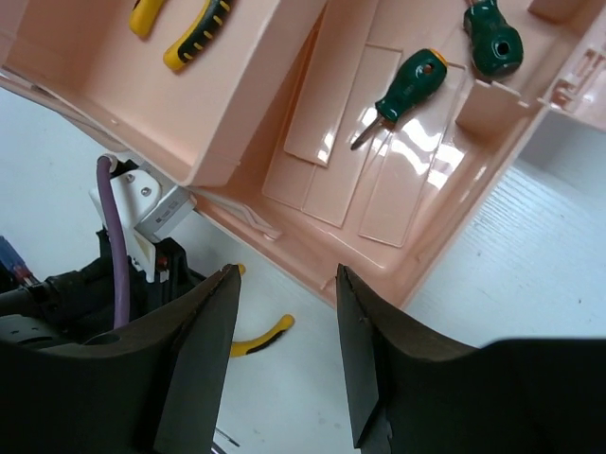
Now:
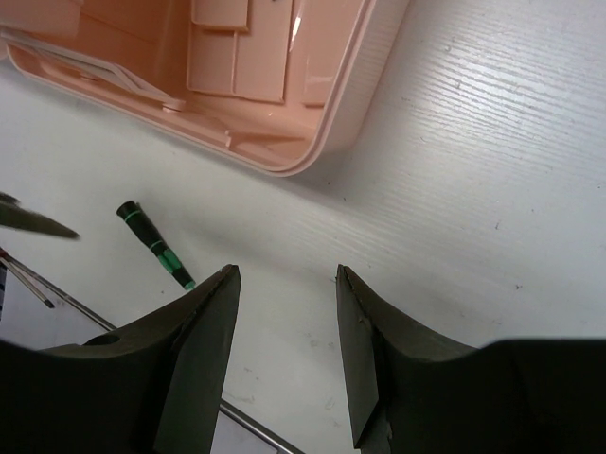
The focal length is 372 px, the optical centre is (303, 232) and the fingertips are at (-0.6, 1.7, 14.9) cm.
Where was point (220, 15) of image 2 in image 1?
[306, 148]
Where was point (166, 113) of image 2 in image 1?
[267, 241]
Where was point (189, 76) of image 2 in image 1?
[266, 183]
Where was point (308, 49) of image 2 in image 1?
[373, 192]
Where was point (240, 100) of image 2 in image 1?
[305, 215]
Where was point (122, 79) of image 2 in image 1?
[246, 216]
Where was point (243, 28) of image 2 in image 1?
[323, 164]
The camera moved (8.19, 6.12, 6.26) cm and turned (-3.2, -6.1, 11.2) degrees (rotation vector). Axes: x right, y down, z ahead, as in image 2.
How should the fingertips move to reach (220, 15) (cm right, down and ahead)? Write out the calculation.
Same point in image 1: (306, 148)
Lens distortion: small
With the camera's turn undone = (306, 148) rotated by (3.2, 6.1, -11.2) degrees = (327, 123)
Parallax in y = 123 - 15 = 108 px
Pixels from centre = 123 - 232 = -109 px
Depth = (focal length * move down - pixels from centre * move ahead) / parallax = (372 * 6.12 - (-109) * 6.26) / 108 = (2276.64 - (-682.34)) / 108 = 2958.98 / 108 = 27.4 cm
Right of the camera: about -6.2 cm
Down from the camera: about -16.2 cm
From the fingertips = (right, down, depth) - fingertips = (-6.2, -16.2, 27.4) - (-0.6, 1.7, 14.9) = (-5.6, -17.9, 12.5) cm
Between the fingers? no
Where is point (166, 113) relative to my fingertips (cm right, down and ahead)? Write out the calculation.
Same point in image 1: (267, 241)
Lens distortion: small
With the camera's turn undone = (267, 241) rotated by (3.2, 6.1, -11.2) degrees = (307, 223)
Parallax in x = 307 - 166 = 141 px
Pixels from centre = 307 - 303 = 4 px
Depth = (focal length * move right - pixels from centre * move ahead) / parallax = (372 * 8.19 - 4 * 6.26) / 141 = (3046.68 - 25.04) / 141 = 3021.64 / 141 = 21.4 cm
Right of the camera = (x - centre x) * depth / focal length = (166 - 303) * 21.4 / 372 = -7.9 cm
Down from the camera = (y - centre y) * depth / focal length = (113 - 232) * 21.4 / 372 = -6.8 cm
From the fingertips = (right, down, depth) - fingertips = (-7.9, -6.8, 21.4) - (-0.6, 1.7, 14.9) = (-7.3, -8.5, 6.5) cm
Between the fingers? no
